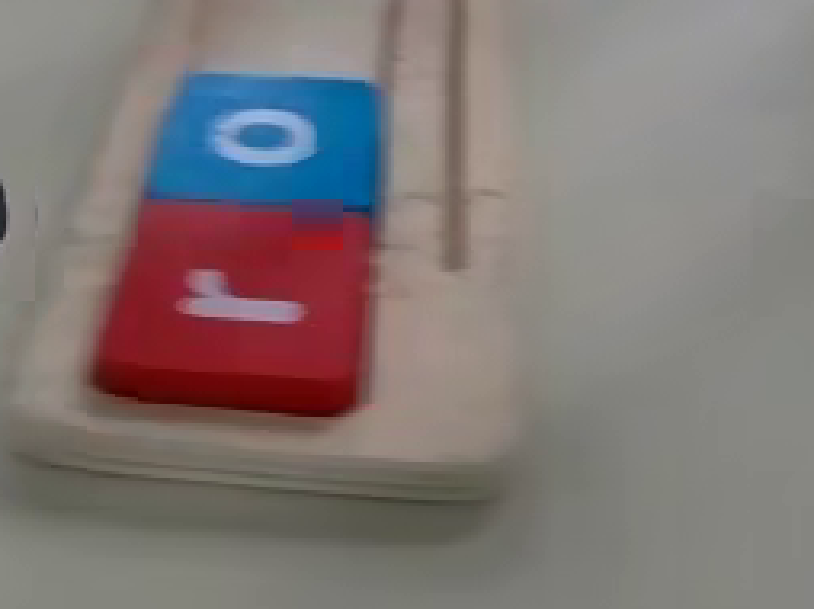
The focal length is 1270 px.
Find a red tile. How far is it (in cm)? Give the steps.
Position in the image: (238, 306)
Opposite edges: (112, 297), (364, 316)
Apparent size = √((364 − 112)² + (316 − 297)²) = 253 px
Physical size ≈ 2.9 cm
Distance from the camera = focal length × physical size ÷ apparent size = 1270 × 2.9 ÷ 253 = 14.6 cm
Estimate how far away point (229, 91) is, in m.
0.175
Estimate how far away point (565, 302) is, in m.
0.161
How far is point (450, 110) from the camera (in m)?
0.180
